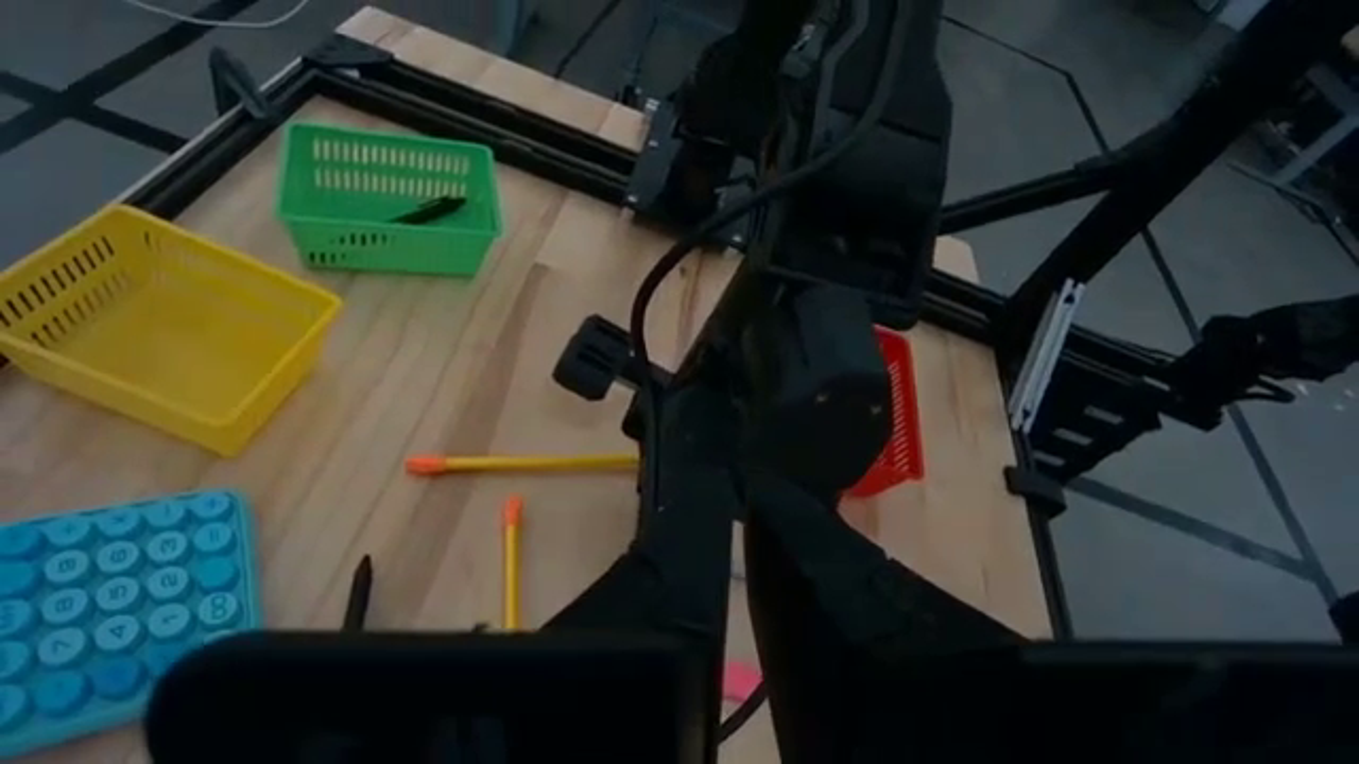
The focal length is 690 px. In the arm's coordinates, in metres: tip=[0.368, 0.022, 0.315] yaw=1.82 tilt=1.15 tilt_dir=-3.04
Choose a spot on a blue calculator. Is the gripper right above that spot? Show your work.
Blue calculator: at (130, 584)
Spot straight below the gripper: below the picture
Error right in the picture ≈ -0.201 m
Error up in the picture ≈ 0.098 m
Picture right, in the arm's axes = (cos(yaw), sin(yaw)) = (cos(1.82), sin(1.82)) = (-0.247, 0.969)
Picture up, in the arm's axes = (-sin(yaw), cos(yaw)) = (-0.969, -0.247)
Move = error right * picture right + error up * picture up = -0.201 * (-0.247, 0.969) + 0.098 * (-0.969, -0.247) = (-0.045, -0.219) m
New position = tip + move = (0.368, 0.022) + (-0.045, -0.219) = (0.323, -0.197) m
Distance to move = sqrt((-0.045)^2 + (-0.219)^2) = 0.224 m
Lined up (within 0.02 m)? 0.224 >= 0.02, so no
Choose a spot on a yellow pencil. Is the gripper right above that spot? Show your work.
Yellow pencil: at (512, 518)
Spot straight below the gripper: below the picture
Error right in the picture ≈ -0.030 m
Error up in the picture ≈ 0.182 m
Picture right, in the arm's axes = (cos(yaw), sin(yaw)) = (cos(1.82), sin(1.82)) = (-0.247, 0.969)
Picture up, in the arm's axes = (-sin(yaw), cos(yaw)) = (-0.969, -0.247)
Move = error right * picture right + error up * picture up = -0.030 * (-0.247, 0.969) + 0.182 * (-0.969, -0.247) = (-0.169, -0.074) m
New position = tip + move = (0.368, 0.022) + (-0.169, -0.074) = (0.199, -0.052) m
Distance to move = sqrt((-0.169)^2 + (-0.074)^2) = 0.184 m
Lined up (within 0.02 m)? 0.184 >= 0.02, so no
